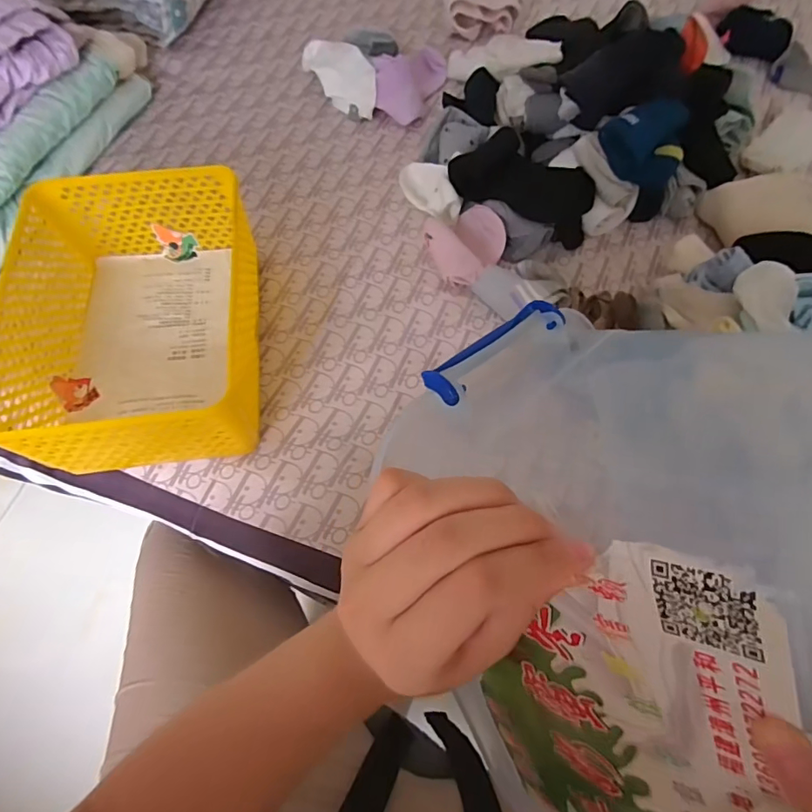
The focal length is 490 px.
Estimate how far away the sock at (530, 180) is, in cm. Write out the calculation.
Opposite edges: (447, 169), (584, 233)
Physical size ≈ 17.4 cm
Size in the image = √((584 - 447)² + (233 - 169)²) = 151 px
Distance from the camera = focal length · physical size / size in the image = 490 · 17.4 / 151 = 56.5 cm
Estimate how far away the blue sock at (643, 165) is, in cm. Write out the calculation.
Opposite edges: (644, 102), (644, 221)
Physical size ≈ 13.4 cm
Size in the image = 221 - 102 = 119 px
Distance from the camera = focal length · physical size / size in the image = 490 · 13.4 / 119 = 55.2 cm
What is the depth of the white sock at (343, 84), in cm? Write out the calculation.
Opposite edges: (308, 42), (371, 118)
Physical size ≈ 13.5 cm
Size in the image = √((371 - 308)² + (118 - 42)²) = 99 px
Distance from the camera = focal length · physical size / size in the image = 490 · 13.5 / 99 = 66.8 cm
